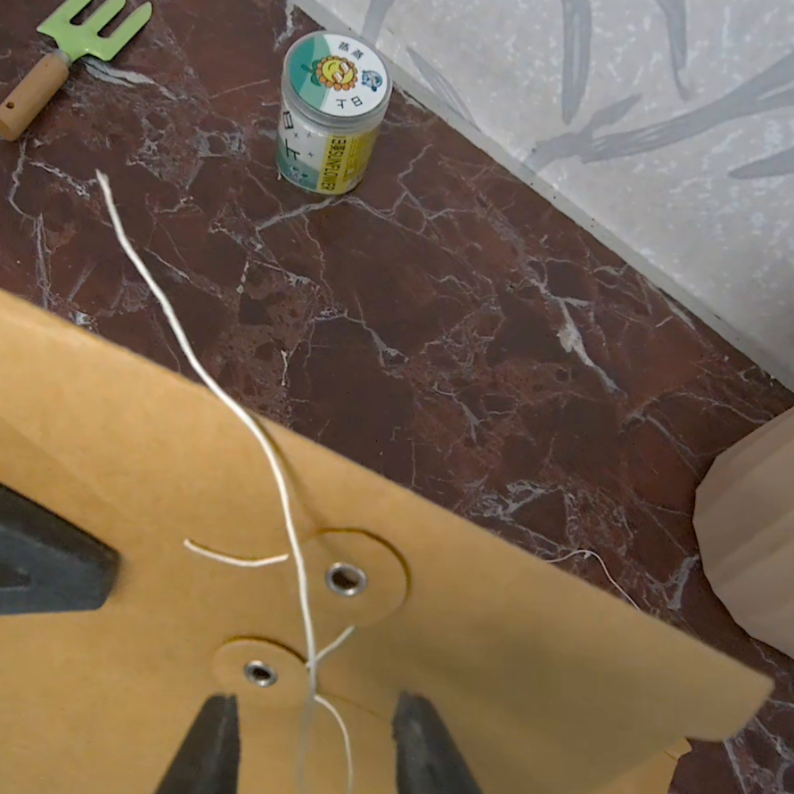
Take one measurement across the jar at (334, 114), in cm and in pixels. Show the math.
Physical span ~ 7.6 cm
Edges: (281, 102), (379, 125)
Apparent span = sqrt((379 - 281)**2 + (125 - 102)**2) = 101 px
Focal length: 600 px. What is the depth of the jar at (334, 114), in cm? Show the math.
Depth = focal length * physical span / apparent span = 600 * 7.6 / 101 = 45.1 cm
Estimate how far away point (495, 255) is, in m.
0.527
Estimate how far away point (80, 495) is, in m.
0.120
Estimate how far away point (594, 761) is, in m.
0.135
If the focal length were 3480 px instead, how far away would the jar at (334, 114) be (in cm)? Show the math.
Depth = focal length * physical span / apparent span = 3480 * 7.6 / 101 = 261.9 cm
